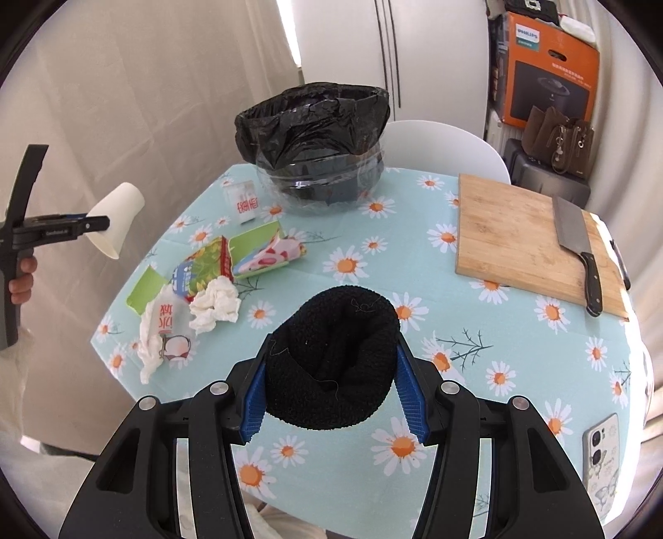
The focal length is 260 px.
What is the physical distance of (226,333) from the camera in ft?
1.021

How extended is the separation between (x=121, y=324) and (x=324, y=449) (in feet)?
1.370

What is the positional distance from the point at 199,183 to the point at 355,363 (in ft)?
2.960

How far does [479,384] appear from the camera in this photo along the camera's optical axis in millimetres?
221

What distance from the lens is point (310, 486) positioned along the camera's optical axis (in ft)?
0.611

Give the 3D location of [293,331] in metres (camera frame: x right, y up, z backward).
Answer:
(-0.015, -0.024, -0.105)

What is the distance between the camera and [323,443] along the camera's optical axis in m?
0.214

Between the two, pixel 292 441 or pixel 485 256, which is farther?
pixel 485 256

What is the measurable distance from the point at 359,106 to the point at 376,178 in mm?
139

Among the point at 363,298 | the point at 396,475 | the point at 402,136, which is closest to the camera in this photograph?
the point at 363,298

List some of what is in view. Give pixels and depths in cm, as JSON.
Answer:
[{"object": "black knitted cloth", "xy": [332, 365], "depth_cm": 9.9}, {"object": "black-lined bin", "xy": [319, 149], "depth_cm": 30.3}]

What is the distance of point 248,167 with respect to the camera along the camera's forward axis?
0.615 meters

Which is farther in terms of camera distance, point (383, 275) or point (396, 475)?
point (383, 275)

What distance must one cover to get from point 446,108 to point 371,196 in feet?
3.430

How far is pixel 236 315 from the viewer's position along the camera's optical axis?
312 mm

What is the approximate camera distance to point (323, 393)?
0.300 feet

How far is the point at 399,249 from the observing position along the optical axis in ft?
1.158

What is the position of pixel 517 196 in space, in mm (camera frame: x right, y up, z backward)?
(349, 147, -367)
